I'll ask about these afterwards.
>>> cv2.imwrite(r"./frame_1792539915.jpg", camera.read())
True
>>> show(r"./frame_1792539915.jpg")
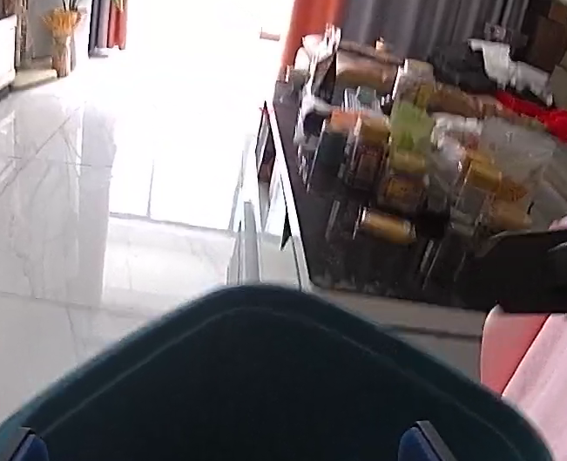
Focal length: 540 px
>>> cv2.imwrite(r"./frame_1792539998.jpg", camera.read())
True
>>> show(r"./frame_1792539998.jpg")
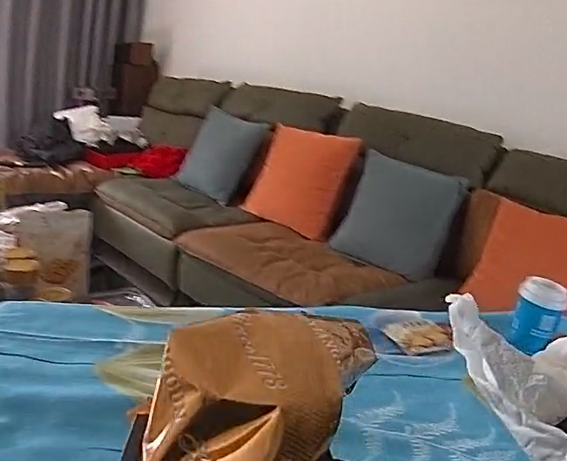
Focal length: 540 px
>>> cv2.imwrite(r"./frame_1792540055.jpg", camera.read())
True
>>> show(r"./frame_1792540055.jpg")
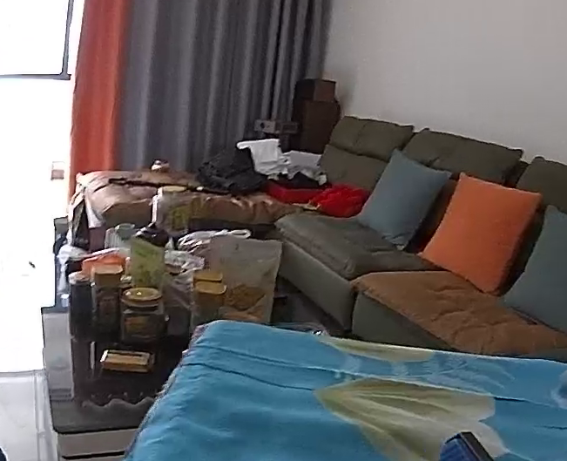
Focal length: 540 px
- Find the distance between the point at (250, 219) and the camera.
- Close to 2.5 metres.
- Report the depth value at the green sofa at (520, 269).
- Around 1.8 metres.
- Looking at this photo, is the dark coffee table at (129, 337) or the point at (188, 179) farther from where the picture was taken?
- The farther one is the point at (188, 179).
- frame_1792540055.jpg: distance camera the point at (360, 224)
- Close to 2.5 metres.
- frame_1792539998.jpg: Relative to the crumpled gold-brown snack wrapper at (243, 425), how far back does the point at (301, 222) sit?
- By about 1.9 metres.
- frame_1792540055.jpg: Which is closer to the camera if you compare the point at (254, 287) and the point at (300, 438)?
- Closer: the point at (300, 438)
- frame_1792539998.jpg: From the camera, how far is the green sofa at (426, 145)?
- 1.9 metres or so.
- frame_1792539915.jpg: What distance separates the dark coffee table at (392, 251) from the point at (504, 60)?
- Close to 2.4 metres.
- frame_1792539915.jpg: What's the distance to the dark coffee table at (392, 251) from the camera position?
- Estimated at 0.9 metres.
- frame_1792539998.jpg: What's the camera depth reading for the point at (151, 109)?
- About 3.1 metres.
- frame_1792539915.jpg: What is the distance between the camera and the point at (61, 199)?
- About 1.6 metres.
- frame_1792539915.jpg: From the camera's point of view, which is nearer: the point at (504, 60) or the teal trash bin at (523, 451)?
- The teal trash bin at (523, 451) is nearer the lens.
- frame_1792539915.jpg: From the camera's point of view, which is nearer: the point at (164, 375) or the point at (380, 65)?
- The point at (164, 375), by the look of it.
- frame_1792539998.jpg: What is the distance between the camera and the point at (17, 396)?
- Maybe 0.3 metres.
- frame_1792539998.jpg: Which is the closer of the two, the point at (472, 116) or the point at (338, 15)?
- Looks like the point at (472, 116).
